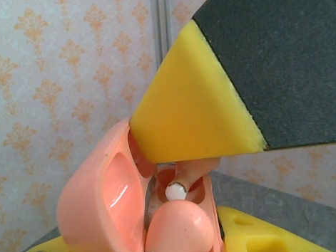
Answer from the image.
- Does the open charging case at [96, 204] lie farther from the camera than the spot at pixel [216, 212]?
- Nope.
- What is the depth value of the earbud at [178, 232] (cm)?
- 5.9 cm.
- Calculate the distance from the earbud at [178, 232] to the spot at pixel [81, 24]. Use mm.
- 584 mm.
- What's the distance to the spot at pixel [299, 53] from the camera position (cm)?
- 6.1 cm.
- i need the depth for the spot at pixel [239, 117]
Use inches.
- 2.5 in.
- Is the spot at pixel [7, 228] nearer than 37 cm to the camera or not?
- Nope.
